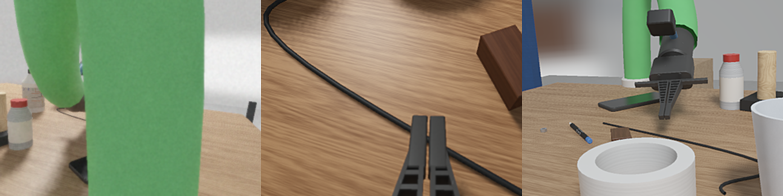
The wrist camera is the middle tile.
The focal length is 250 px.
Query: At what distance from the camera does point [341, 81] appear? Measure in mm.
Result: 179 millimeters, roughly.
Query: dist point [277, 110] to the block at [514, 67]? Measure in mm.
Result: Close to 153 millimeters.
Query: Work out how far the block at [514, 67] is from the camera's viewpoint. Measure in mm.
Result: Its depth is about 136 millimeters.
